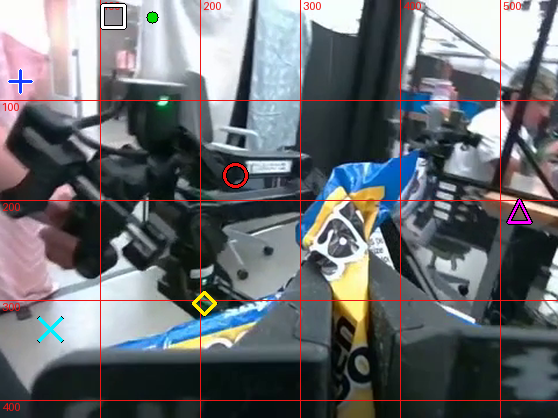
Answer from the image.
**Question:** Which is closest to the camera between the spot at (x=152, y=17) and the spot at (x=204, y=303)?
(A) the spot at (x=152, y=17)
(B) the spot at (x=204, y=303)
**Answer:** B

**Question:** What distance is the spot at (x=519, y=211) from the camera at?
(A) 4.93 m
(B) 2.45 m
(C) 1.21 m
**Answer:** C

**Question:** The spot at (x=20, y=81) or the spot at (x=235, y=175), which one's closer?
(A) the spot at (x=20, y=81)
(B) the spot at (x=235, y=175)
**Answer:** B

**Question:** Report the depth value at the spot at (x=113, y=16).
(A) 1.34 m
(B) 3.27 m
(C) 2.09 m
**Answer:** C

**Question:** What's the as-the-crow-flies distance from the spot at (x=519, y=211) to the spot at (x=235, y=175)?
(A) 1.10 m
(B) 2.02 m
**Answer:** A

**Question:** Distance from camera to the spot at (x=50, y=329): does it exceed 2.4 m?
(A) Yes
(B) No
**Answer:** B

